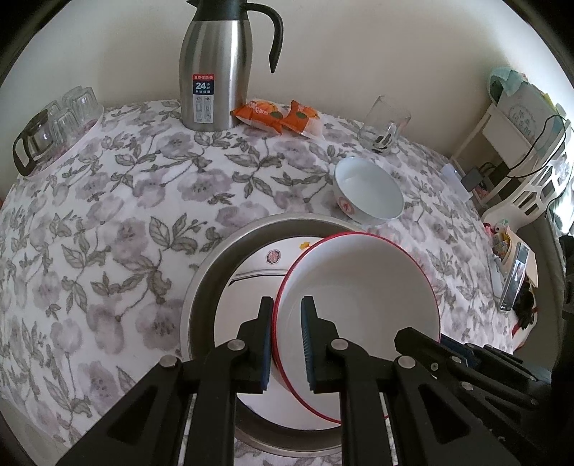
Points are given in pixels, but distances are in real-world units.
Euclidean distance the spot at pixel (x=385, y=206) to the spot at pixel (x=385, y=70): 39 cm
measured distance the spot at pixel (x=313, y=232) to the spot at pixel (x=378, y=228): 15 cm
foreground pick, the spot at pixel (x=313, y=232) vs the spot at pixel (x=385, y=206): the spot at pixel (x=313, y=232)
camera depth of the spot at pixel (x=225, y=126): 35 cm
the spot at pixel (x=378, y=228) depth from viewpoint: 32 cm
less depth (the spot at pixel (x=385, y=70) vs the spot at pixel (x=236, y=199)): the spot at pixel (x=236, y=199)
